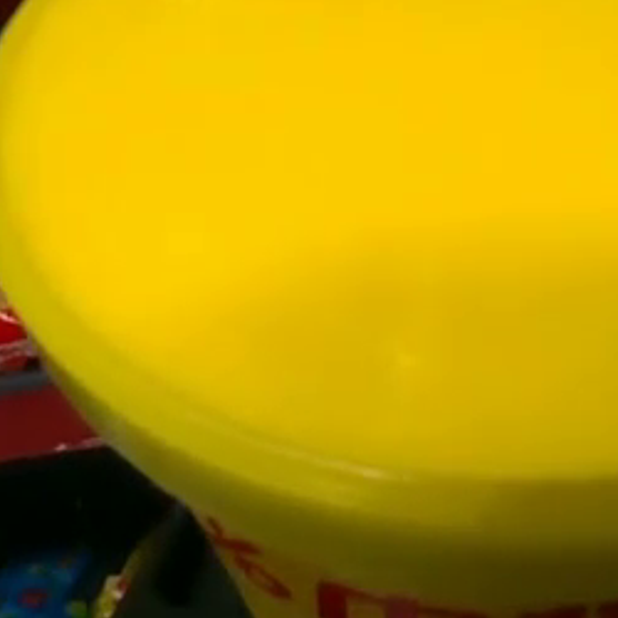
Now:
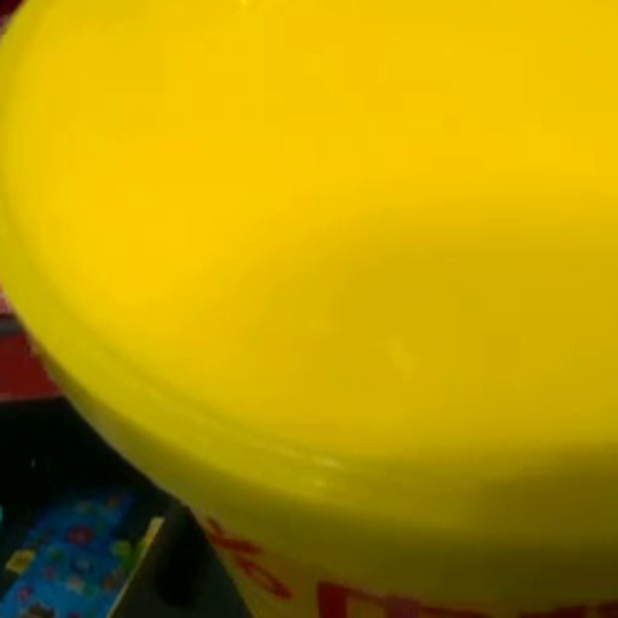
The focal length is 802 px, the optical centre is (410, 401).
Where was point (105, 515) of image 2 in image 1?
[58, 576]
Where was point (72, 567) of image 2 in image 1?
out of view
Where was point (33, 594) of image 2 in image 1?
out of view
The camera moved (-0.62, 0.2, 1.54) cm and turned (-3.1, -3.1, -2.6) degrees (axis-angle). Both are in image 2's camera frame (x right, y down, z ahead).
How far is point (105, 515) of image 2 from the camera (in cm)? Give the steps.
Match in image 1: (58, 576)
Lens distortion: small
Without the rotation = (58, 576) rotated by (3.1, 3.1, 2.6) degrees = (105, 513)
Shift in y = 513 - 515 = -2 px, too small to triangulate
Estimated depth ≈ 91.8 cm
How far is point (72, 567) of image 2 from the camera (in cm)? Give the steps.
Match in image 1: out of view, so can't triangulate
Estimated depth ≈ 86.9 cm
